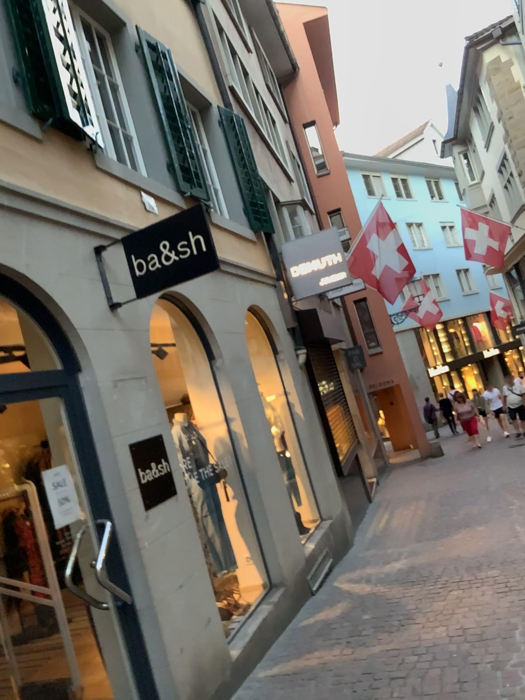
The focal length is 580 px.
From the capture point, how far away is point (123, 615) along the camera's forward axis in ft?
10.7

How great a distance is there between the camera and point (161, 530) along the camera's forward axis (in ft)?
11.5

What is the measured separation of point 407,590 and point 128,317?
306cm

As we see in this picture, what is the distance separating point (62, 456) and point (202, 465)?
1669mm

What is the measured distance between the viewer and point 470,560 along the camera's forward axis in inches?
196

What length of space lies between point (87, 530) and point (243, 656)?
1.60 m

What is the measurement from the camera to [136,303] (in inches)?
157

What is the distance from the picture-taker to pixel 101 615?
3346 mm

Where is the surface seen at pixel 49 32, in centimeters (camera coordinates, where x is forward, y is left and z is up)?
(374, 136, 198)

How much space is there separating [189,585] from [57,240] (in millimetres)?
2226

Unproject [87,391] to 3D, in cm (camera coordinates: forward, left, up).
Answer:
(331, 98, -28)

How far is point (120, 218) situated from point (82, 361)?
1.33 meters

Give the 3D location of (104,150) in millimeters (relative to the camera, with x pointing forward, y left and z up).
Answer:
(4258, 1145, 1398)

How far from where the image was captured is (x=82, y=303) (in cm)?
341

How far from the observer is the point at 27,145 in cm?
336

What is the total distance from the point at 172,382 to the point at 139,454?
3.43 feet

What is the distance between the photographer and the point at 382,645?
150 inches

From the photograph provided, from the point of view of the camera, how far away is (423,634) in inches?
150
